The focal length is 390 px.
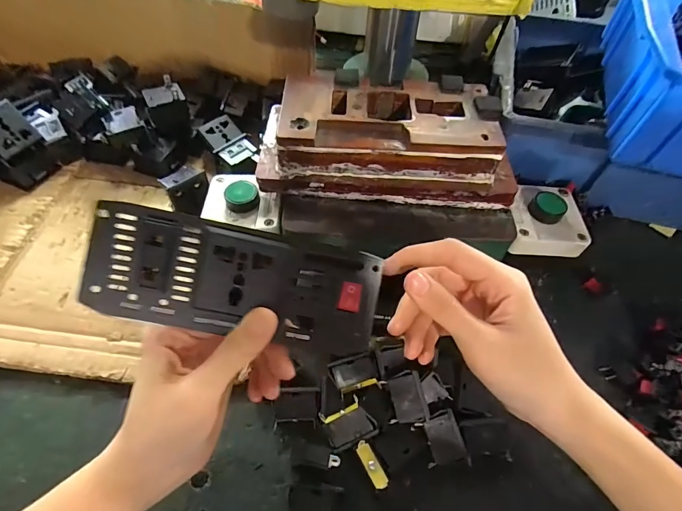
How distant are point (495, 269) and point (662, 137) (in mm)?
199

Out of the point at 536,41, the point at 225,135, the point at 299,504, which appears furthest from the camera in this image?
the point at 536,41

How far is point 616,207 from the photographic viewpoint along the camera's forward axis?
418 mm

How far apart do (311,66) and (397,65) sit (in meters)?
0.100

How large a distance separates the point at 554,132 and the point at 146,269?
353 millimetres

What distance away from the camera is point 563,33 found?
0.509 metres

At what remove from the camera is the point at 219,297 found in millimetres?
197

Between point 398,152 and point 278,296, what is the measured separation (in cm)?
16.8

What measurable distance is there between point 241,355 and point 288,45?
0.383m

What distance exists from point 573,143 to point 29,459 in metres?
0.497

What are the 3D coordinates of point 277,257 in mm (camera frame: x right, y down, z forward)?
(-31, 1, 196)

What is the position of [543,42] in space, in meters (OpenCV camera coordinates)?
(0.264, -0.278, 0.510)

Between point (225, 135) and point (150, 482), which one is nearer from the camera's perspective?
point (150, 482)

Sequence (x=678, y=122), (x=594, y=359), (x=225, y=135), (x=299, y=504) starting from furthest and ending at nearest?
(x=225, y=135), (x=594, y=359), (x=678, y=122), (x=299, y=504)

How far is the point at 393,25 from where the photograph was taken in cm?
40.3

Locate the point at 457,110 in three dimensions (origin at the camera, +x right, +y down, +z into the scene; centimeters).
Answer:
(10.0, -12.5, 33.7)

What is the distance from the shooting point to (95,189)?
0.412m

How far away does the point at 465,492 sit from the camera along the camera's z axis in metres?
0.268

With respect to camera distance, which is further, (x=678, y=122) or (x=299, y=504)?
(x=678, y=122)

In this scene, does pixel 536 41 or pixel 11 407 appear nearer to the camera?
pixel 11 407

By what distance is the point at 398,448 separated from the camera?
0.901 ft

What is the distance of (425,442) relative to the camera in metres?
0.278

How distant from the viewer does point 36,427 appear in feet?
0.905
